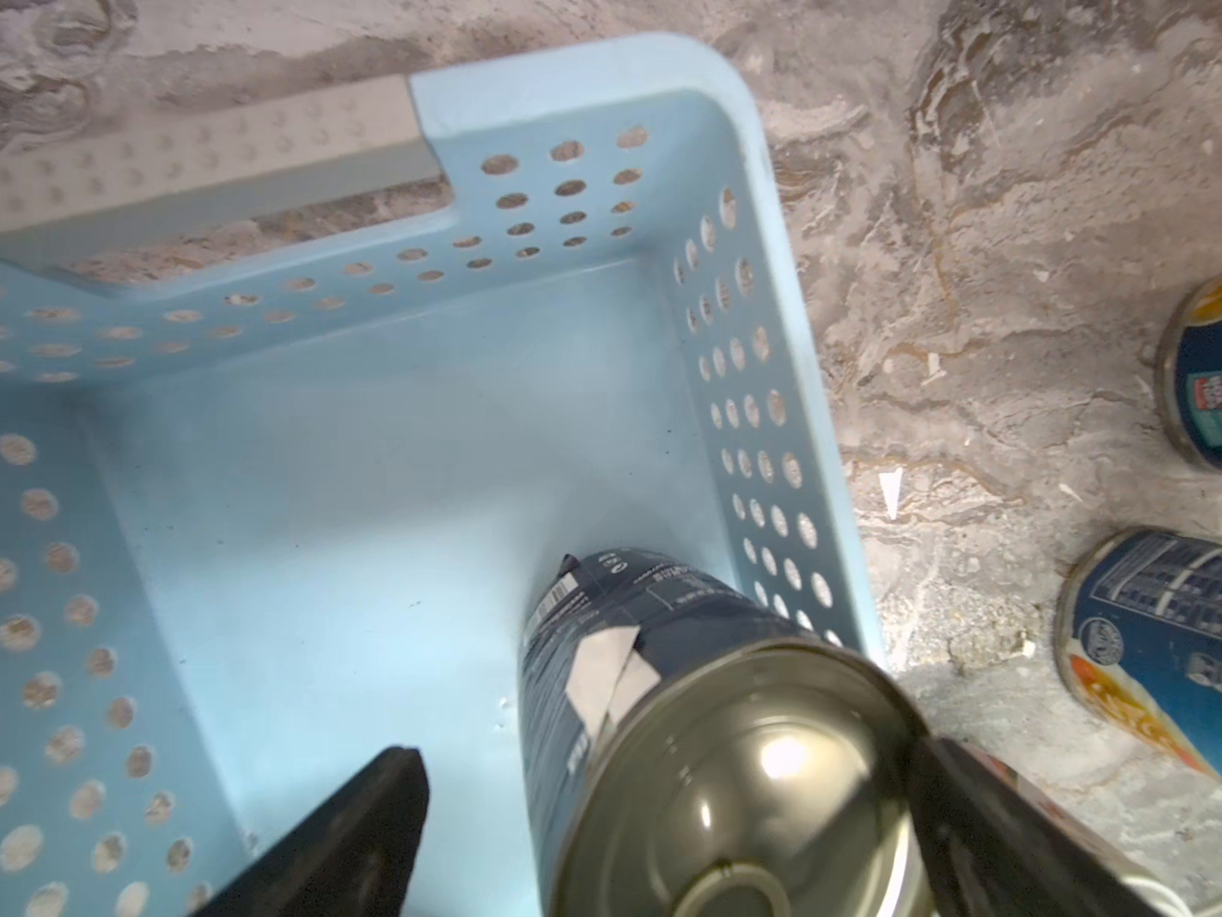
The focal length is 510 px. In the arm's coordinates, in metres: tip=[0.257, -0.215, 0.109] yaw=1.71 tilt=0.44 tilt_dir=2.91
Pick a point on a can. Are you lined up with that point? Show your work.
Can: pixel (774, 762)
Where the gripper would land: (667, 760)
Offset right in the image ≈ 0.016 m
Offset up in the image ≈ 0.006 m
Image right, in the arm's axes = (cos(yaw), sin(yaw)) = (cos(1.71), sin(1.71)) = (-0.139, 0.990)
Image up, in the arm's axes = (-sin(yaw), cos(yaw)) = (-0.990, -0.139)
Move = offset right * image right + offset up * image up = 0.016 * (-0.139, 0.990) + 0.006 * (-0.990, -0.139) = (-0.008, 0.015) m
Target = tip + move = (0.257, -0.215) + (-0.008, 0.015) = (0.249, -0.200) m
Distance to move = sqrt((-0.008)^2 + 0.015^2) = 0.017 m
Lined up (within 0.02 m)? 0.017 < 0.02, so yes
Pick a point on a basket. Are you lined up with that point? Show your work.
Basket: pixel (740, 333)
Where the gripper would land: (667, 760)
Offset right in the image ≈ 0.025 m
Offset up in the image ≈ 0.080 m
Image right, in the arm's axes = (cos(yaw), sin(yaw)) = (cos(1.71), sin(1.71)) = (-0.139, 0.990)
Image up, in the arm's axes = (-sin(yaw), cos(yaw)) = (-0.990, -0.139)
Move = offset right * image right + offset up * image up = 0.025 * (-0.139, 0.990) + 0.080 * (-0.990, -0.139) = (-0.083, 0.014) m
Target = tip + move = (0.257, -0.215) + (-0.083, 0.014) = (0.174, -0.201) m
Distance to move = sqrt((-0.083)^2 + 0.014^2) = 0.084 m
Lined up (within 0.02 m)? 0.084 >= 0.02, so no
